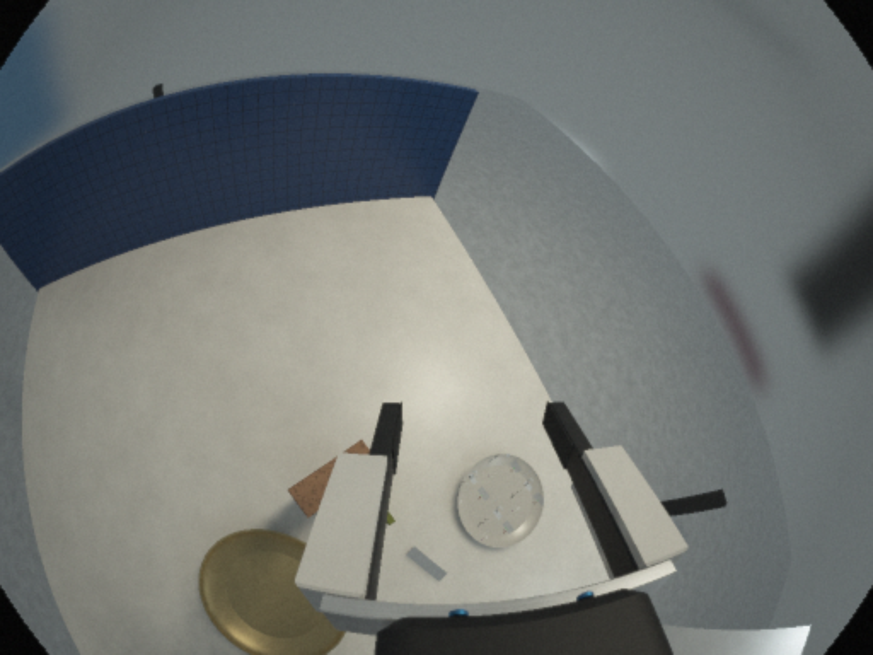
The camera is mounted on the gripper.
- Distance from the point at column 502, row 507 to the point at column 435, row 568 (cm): 14
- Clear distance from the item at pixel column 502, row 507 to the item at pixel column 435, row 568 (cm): 6
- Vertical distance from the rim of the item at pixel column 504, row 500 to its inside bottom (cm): 1
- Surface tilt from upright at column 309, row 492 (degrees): 90
